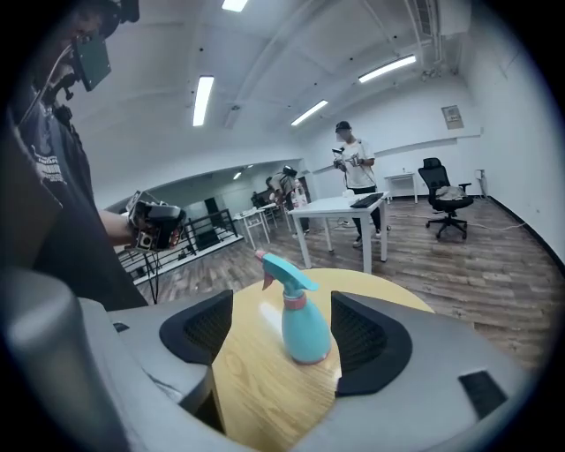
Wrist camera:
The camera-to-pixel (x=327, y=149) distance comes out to 491 cm.
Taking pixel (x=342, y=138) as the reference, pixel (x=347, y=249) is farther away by 37 cm.
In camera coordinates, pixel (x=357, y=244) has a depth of 193 cm.
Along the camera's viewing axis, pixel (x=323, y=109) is 377 cm out.
